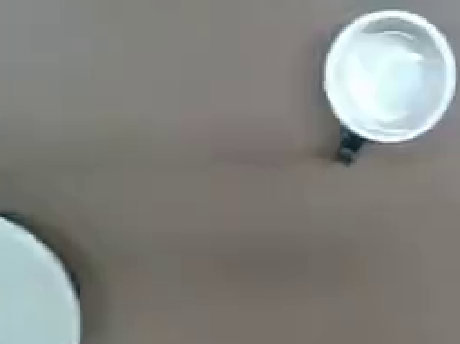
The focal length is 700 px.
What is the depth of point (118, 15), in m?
0.610
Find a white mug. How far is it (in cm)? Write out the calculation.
Pixel: (392, 76)
Endpoints: (324, 95), (454, 63)
Apparent size = √((454 − 324)² + (95 − 63)²) = 134 px
Actual size ≈ 10.1 cm
Distance from the camera = focal length × actual size / apparent size = 700 × 10.1 / 134 = 52.8 cm
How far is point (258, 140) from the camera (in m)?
0.618
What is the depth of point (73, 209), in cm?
65.0
